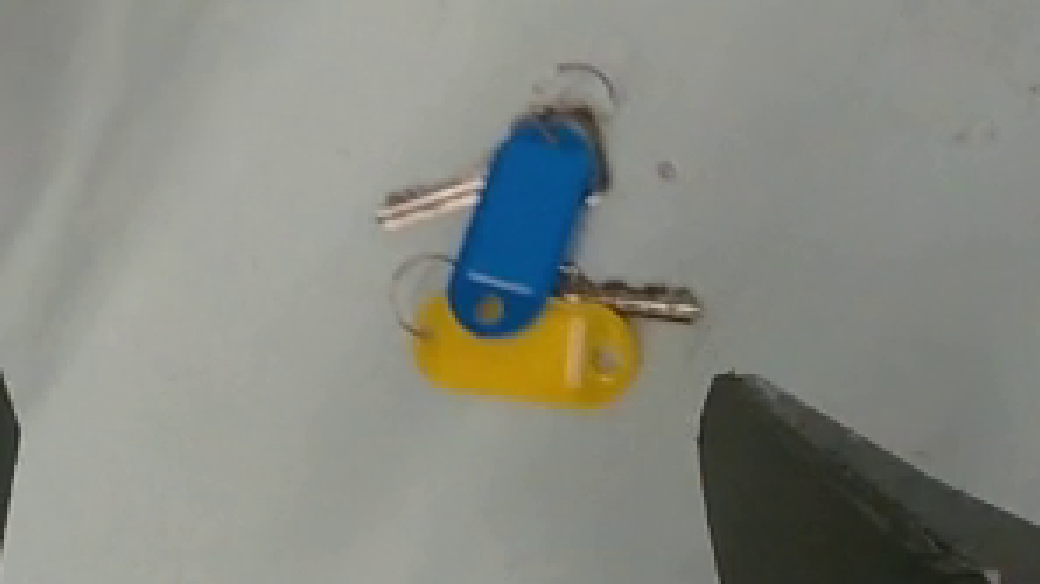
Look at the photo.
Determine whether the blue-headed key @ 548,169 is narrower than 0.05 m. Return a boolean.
true

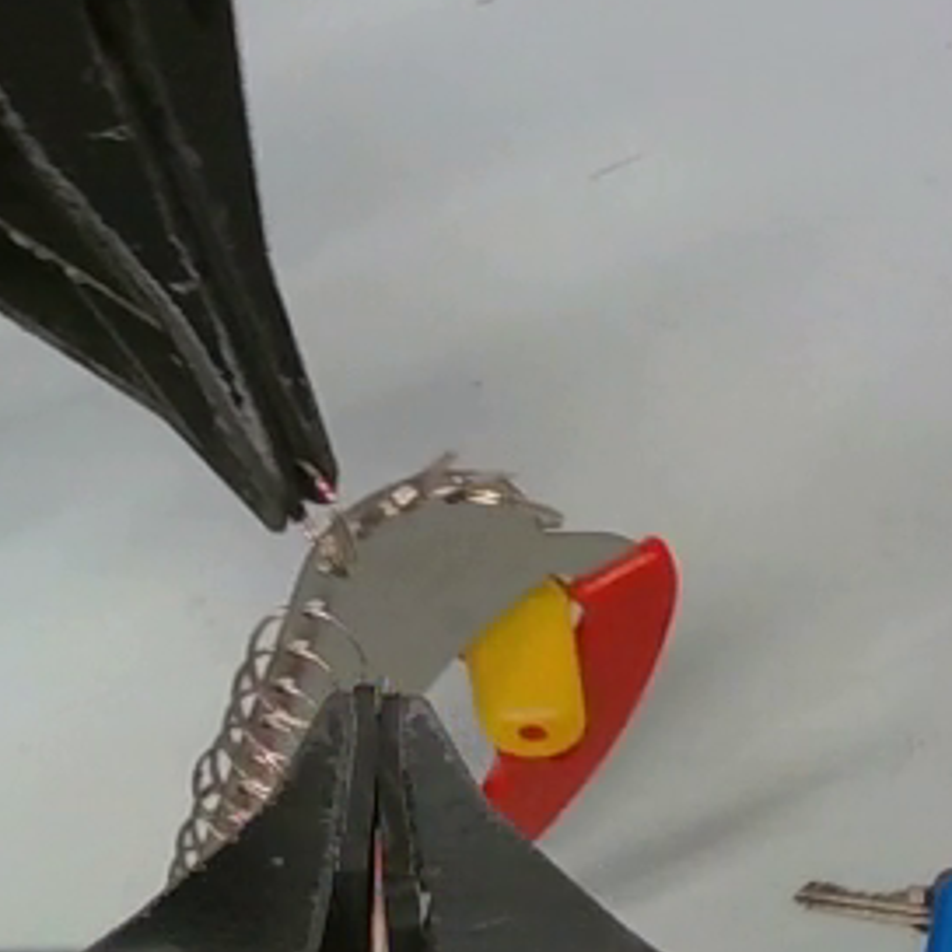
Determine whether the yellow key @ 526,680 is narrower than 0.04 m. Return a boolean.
true

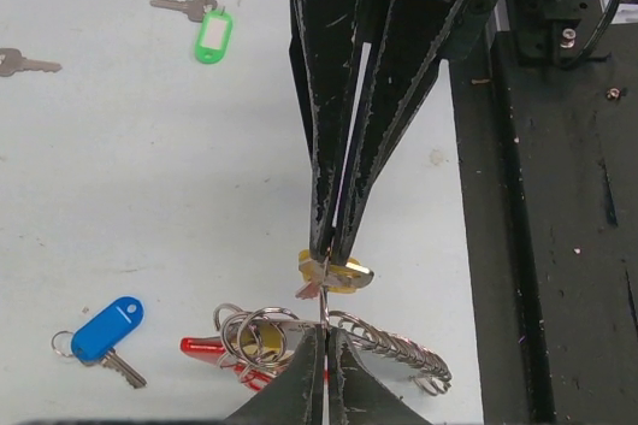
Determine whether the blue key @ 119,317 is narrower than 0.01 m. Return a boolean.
false

